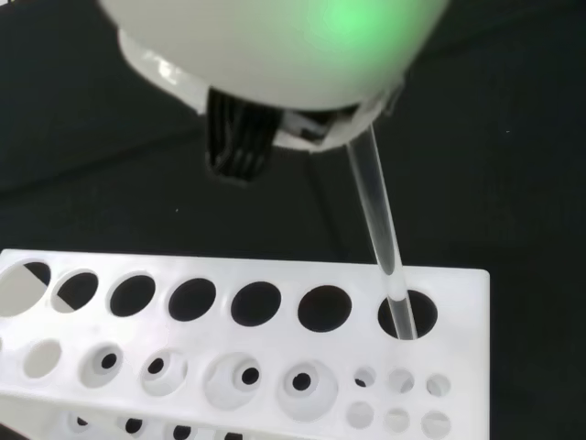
**Question:** camera distance: the spot at x=185, y=216 less than the spot at x=44, y=346? Return JSON.
**Answer:** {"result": false}

**Question:** Compared with the spot at x=152, y=398, is the spot at x=113, y=182 closer to the camera? Return JSON.
**Answer:** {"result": false}

**Question:** am i right that the spot at x=513, y=104 is further from camera than the spot at x=461, y=235
Return JSON.
**Answer:** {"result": true}

**Question:** What distance is the spot at x=168, y=346 from the camera at? (Unit: mm) Roughly is fine. Return JSON.
**Answer:** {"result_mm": 225}

